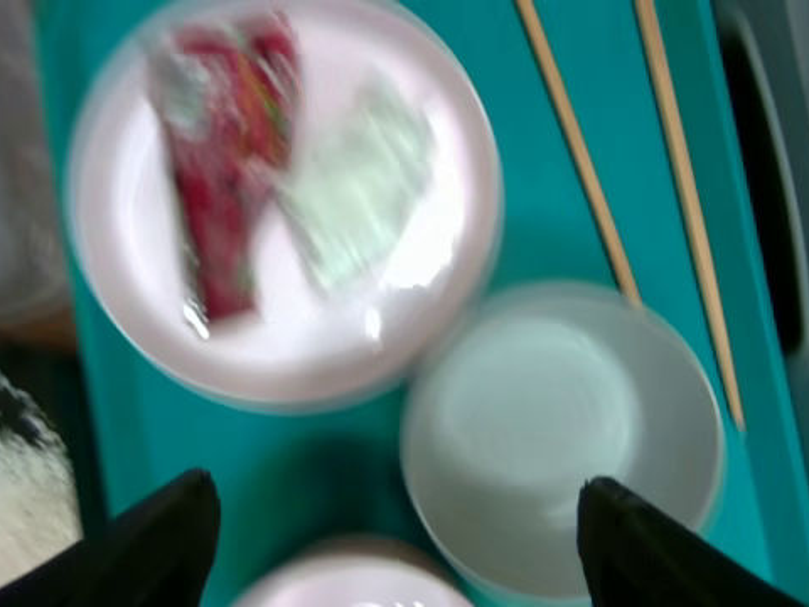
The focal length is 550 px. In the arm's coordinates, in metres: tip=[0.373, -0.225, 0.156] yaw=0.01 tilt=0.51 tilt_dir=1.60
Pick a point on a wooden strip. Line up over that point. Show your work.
Wooden strip: pixel (723, 348)
Going straight down, the gripper lands at: (402, 395)
Offset right in the image: about 0.146 m
Offset up in the image: about 0.023 m
Image right, in the arm's axes = (cos(yaw), sin(yaw)) = (cos(0.01), sin(0.01)) = (1.000, 0.010)
Image up, in the arm's axes = (-sin(yaw), cos(yaw)) = (-0.010, 1.000)
Move = offset right * image right + offset up * image up = 0.146 * (1.000, 0.010) + 0.023 * (-0.010, 1.000) = (0.146, 0.024) m
New position = tip + move = (0.373, -0.225) + (0.146, 0.024) = (0.519, -0.201) m
Length of the move = sqrt(0.146^2 + 0.024^2) = 0.148 m
Lined up to begin with (within 0.02 m)? 0.148 >= 0.02, so no
